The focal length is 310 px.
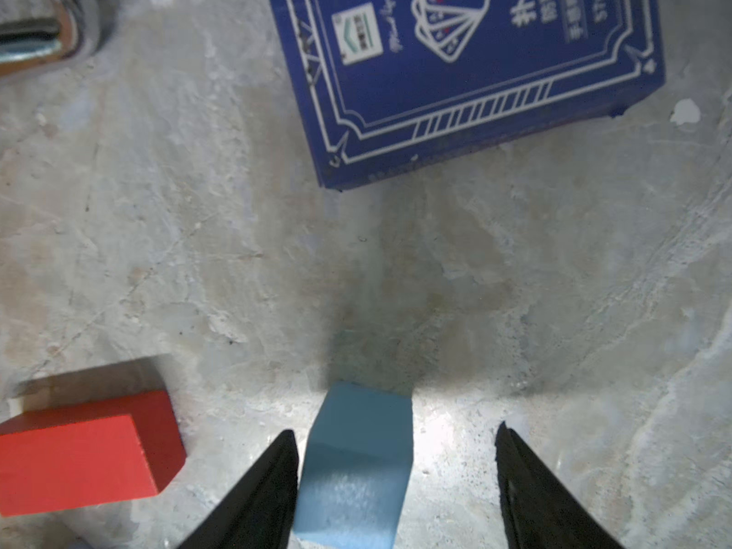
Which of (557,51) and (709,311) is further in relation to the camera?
(709,311)

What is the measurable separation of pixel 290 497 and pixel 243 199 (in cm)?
8.7

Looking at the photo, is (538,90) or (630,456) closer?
(538,90)

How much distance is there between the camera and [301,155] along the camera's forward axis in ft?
0.34

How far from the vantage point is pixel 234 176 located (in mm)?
106

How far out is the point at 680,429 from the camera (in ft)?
0.33

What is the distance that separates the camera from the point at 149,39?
0.10 metres

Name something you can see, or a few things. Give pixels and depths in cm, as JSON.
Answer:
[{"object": "lone blue cube", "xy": [357, 456], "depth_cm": 8.2}]

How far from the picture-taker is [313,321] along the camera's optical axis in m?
0.11

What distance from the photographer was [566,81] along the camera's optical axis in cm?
7.2

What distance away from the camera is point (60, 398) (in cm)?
12.6

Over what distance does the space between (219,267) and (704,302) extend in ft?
0.54

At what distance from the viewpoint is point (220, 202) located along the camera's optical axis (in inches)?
4.24

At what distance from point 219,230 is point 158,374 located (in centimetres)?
5.6

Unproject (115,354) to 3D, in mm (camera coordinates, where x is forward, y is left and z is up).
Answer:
(121, 91, -27)

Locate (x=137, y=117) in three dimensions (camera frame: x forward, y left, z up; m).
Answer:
(0.106, 0.074, 0.048)

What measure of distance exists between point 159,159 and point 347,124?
6.9 centimetres
